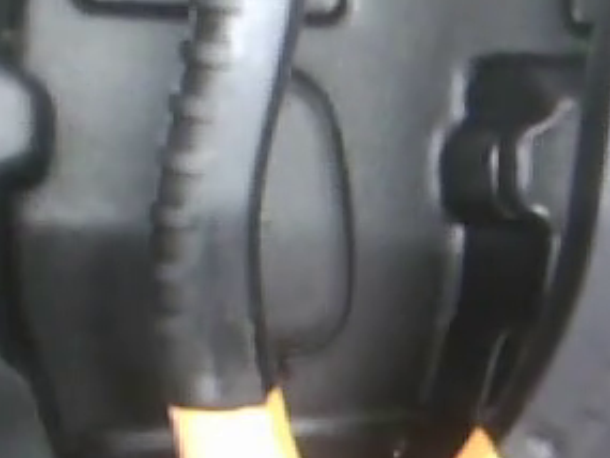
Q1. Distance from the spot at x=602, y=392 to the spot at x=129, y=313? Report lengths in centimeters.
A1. 5.3 cm

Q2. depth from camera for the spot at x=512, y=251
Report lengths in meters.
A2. 0.131 m

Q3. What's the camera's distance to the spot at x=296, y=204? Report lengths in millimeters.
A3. 130 mm

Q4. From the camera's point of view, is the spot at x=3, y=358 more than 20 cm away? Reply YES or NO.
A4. NO

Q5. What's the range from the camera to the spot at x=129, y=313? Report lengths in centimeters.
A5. 12.0 cm

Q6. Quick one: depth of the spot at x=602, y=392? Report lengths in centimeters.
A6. 10.0 cm

